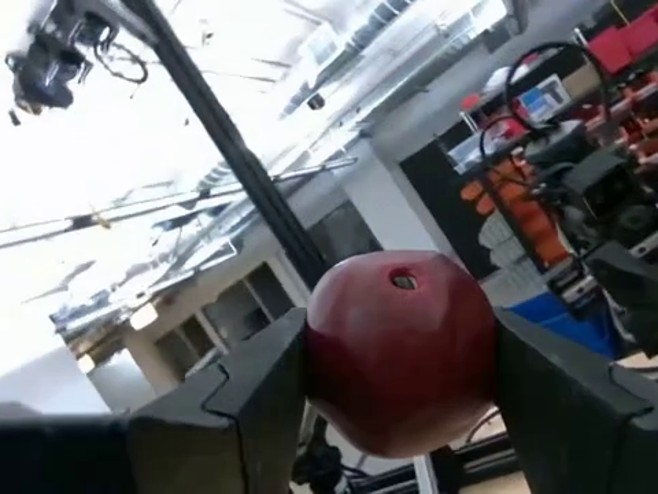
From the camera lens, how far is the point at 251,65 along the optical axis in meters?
3.721

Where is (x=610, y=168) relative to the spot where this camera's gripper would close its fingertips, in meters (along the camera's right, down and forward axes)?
(0.231, -0.088, 0.263)

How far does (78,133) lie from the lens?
3250 millimetres

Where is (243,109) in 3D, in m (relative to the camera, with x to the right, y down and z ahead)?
(-0.791, -1.284, 4.150)

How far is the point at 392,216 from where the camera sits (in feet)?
18.151

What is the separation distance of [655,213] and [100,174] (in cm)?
405.4

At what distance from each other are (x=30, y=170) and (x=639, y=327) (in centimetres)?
382.5

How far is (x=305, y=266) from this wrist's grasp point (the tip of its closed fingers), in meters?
0.565

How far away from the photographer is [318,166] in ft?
18.598

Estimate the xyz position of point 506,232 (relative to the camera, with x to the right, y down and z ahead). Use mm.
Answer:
(1089, -88, 2637)

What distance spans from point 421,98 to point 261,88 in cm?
211.2

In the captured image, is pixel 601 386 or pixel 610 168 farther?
pixel 610 168

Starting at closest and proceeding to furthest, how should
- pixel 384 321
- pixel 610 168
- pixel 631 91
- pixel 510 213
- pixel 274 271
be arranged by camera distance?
pixel 384 321 → pixel 610 168 → pixel 631 91 → pixel 510 213 → pixel 274 271

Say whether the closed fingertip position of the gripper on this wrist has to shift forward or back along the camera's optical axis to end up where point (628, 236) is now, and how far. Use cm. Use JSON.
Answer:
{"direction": "forward", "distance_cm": 26.8}

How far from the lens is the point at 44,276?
437.9cm

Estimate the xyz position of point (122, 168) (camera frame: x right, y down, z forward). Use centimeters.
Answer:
(-174.3, -66.9, 381.8)

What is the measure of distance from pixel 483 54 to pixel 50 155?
170.86 inches

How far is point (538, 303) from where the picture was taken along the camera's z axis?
7.832 ft

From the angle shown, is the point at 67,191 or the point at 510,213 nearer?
the point at 510,213

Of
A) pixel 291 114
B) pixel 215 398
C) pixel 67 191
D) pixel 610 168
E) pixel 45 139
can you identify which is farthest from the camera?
pixel 291 114

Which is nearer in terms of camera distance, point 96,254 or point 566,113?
point 566,113

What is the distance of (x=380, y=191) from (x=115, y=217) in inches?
118.27

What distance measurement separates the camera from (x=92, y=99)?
3.066 m

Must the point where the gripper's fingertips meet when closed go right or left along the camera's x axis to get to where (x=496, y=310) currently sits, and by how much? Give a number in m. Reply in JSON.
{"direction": "right", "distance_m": 0.022}

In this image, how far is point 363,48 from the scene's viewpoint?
402.3 cm

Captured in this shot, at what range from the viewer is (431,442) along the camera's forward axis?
3.76 inches

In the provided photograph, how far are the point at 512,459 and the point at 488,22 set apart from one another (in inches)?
186.25
